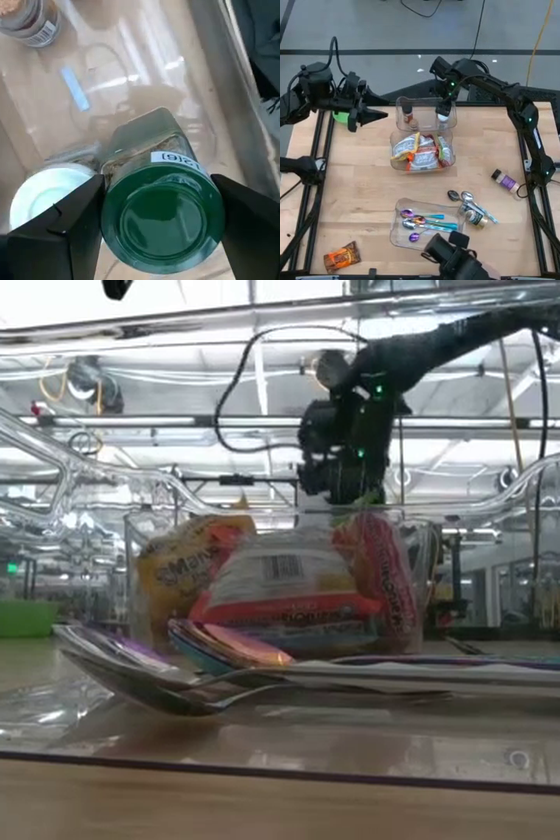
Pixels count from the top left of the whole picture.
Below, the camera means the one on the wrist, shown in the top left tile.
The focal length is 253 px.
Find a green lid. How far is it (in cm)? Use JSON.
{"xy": [163, 222], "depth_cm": 8.4}
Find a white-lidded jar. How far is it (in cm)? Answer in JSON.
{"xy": [38, 191], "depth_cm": 11.7}
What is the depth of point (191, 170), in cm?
8.2
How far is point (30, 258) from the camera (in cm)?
4.4
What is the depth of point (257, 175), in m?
0.21
